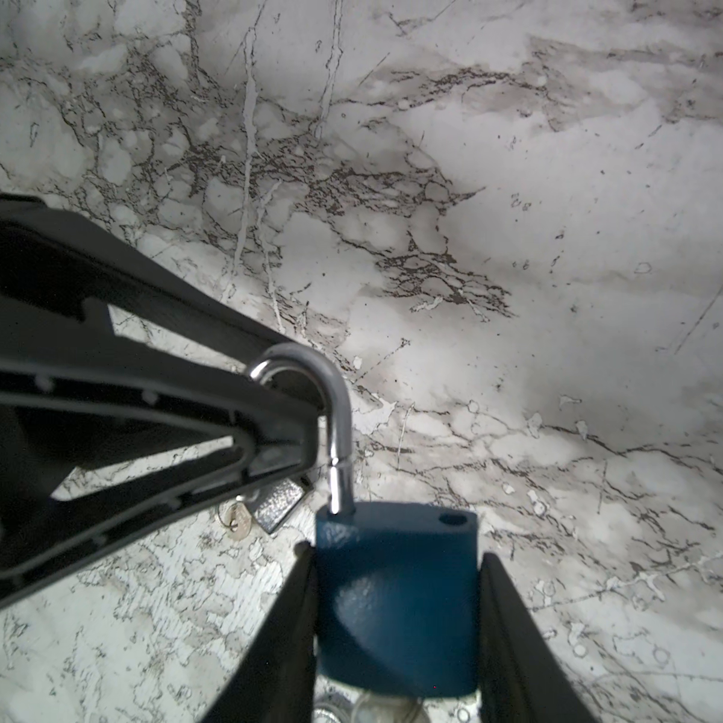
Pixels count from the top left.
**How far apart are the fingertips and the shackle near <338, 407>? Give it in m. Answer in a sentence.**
That's about 0.04 m.

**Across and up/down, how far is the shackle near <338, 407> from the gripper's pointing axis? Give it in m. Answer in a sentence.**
You'd move 0.01 m to the left and 0.03 m up.

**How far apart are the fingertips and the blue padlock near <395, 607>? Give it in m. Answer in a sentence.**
That's about 0.01 m.

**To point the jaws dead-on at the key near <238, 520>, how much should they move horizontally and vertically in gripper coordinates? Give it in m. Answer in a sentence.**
To center the key near <238, 520> on the tool axis, the gripper moves 0.08 m to the left and 0.08 m down.

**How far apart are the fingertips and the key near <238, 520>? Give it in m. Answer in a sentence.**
That's about 0.14 m.

